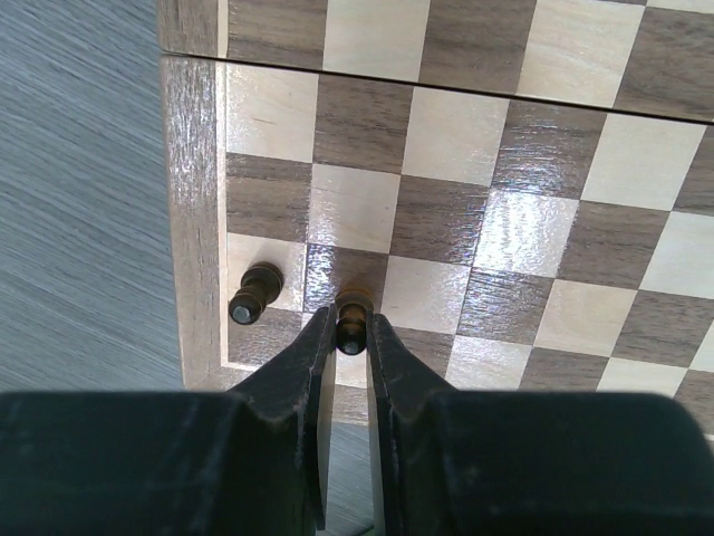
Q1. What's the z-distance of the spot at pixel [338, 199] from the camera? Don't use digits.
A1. fifteen centimetres

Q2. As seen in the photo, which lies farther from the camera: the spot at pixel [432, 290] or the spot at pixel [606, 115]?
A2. the spot at pixel [432, 290]

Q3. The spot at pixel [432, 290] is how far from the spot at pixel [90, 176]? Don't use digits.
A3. fifteen centimetres

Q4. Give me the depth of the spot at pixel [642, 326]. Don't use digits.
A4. sixteen centimetres

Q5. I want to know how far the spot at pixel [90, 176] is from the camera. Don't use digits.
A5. nineteen centimetres

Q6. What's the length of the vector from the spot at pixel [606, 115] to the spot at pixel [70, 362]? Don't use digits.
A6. twenty-seven centimetres

